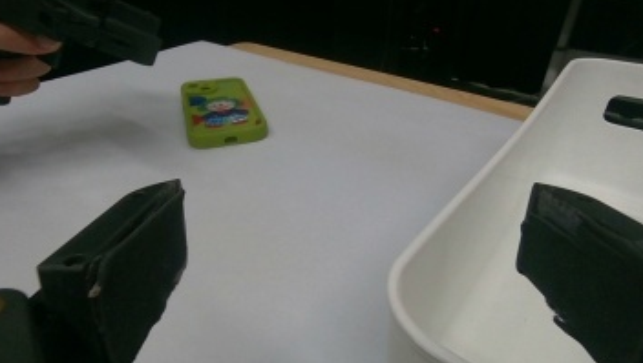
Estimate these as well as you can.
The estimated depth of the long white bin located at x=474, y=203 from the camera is 15.1 centimetres.
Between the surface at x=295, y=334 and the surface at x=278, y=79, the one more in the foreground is the surface at x=295, y=334.
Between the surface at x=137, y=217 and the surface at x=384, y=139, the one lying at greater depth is the surface at x=384, y=139.
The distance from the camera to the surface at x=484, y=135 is 38.4 centimetres.
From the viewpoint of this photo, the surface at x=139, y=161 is 34.3 centimetres away.
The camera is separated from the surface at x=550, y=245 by 8.7 centimetres.
